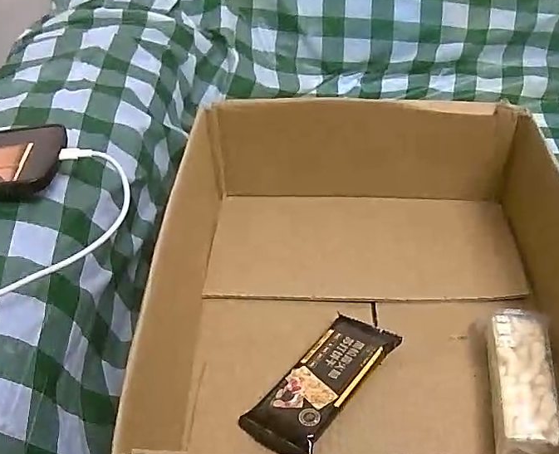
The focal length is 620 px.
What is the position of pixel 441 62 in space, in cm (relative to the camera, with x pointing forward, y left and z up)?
(75.6, -20.3, 21.5)

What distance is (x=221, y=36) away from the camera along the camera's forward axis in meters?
0.724

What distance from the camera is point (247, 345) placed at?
44.7cm

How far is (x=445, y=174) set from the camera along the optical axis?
0.553 m

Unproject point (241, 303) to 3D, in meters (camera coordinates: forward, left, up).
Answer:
(0.481, 0.030, -0.059)

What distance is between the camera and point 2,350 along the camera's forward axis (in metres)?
0.321

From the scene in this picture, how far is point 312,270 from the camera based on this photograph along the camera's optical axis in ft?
1.657

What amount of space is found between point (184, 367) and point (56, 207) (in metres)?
0.143

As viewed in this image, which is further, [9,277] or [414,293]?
[414,293]

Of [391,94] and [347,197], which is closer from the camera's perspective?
[347,197]

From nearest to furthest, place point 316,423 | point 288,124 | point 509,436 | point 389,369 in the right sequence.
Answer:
point 509,436, point 316,423, point 389,369, point 288,124

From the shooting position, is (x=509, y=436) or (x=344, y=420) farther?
(x=344, y=420)

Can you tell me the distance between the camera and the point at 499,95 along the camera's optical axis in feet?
2.409

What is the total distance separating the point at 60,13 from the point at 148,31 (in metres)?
0.119

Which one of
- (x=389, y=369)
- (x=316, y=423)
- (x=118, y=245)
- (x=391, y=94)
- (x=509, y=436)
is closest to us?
(x=509, y=436)

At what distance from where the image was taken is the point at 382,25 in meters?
0.754

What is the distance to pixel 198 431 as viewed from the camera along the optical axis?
1.281ft

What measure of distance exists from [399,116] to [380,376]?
0.747 feet

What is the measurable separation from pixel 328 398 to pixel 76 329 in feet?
0.560

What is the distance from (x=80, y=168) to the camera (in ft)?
1.481

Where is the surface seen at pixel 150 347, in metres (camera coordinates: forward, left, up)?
(0.342, 0.074, -0.067)

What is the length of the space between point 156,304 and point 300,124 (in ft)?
0.775

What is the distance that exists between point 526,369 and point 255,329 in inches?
7.85
